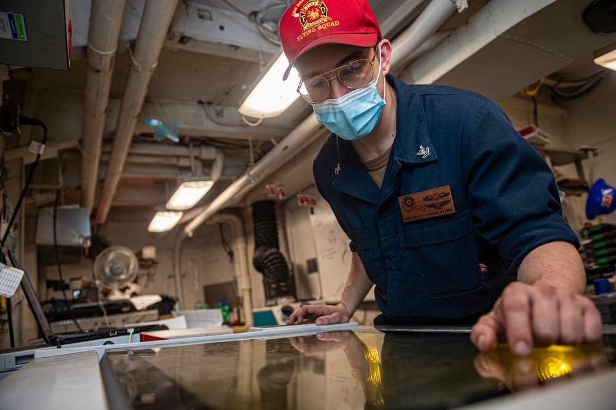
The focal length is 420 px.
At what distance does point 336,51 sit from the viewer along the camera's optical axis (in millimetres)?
1199

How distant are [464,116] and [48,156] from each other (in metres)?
3.55

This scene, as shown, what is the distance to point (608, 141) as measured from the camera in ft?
14.3

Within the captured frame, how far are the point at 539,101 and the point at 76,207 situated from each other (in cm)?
528

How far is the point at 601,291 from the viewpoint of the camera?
111 inches

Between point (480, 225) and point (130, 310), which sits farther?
point (130, 310)

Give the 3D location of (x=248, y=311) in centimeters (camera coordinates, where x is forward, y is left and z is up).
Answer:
(678, 96, -173)

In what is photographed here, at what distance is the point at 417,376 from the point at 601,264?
375cm

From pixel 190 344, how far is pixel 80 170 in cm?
444

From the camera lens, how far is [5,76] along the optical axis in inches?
82.7

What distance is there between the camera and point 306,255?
596cm

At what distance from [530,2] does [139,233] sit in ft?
23.2

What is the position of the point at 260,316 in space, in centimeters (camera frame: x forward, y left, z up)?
(513, 58, -137)

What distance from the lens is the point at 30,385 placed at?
464 millimetres

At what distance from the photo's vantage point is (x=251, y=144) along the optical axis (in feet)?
14.8

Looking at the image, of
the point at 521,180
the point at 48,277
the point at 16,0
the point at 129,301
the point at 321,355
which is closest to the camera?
the point at 321,355

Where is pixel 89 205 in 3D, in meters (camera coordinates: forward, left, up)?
(5.04, 2.64, -0.01)

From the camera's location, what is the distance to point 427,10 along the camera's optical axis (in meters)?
2.28

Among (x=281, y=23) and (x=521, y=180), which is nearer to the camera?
(x=521, y=180)

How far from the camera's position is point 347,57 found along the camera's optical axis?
1211 millimetres

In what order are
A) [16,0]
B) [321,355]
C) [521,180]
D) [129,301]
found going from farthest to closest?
[129,301] > [16,0] > [521,180] > [321,355]

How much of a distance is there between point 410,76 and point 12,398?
293 cm

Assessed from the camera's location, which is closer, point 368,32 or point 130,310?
point 368,32
